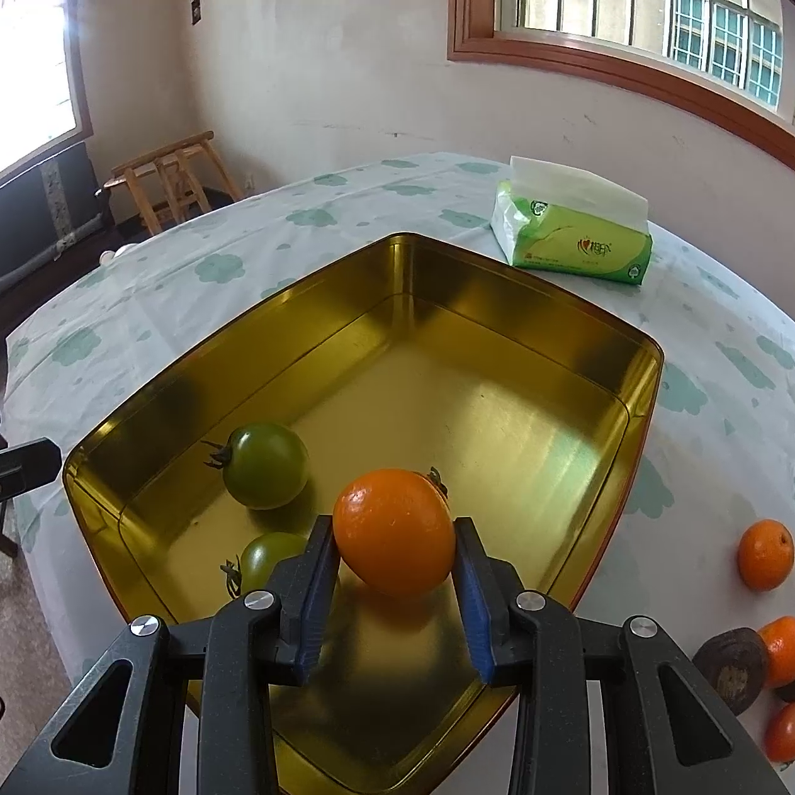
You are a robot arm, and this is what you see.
1. If a bug swapped left and right in a detector, which object would it wrongly call the right one, the green tissue pack at (x=556, y=217) or the red-orange tomato at (x=395, y=535)?
A) the red-orange tomato B) the green tissue pack
A)
2. Along the camera's left-right direction, which way would the red-orange tomato at (x=395, y=535) have to move to get farther from the green tissue pack at (x=556, y=217): left or right?
A) right B) left
B)
